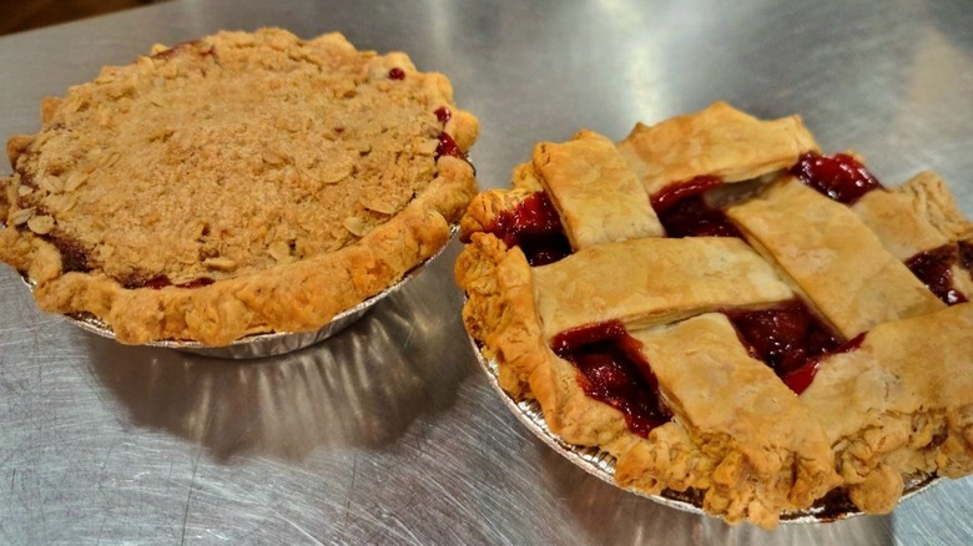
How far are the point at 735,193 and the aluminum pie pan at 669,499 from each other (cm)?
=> 17.2cm.
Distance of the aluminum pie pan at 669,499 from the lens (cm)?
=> 47.7cm.
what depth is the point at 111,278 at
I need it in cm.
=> 54.9cm.
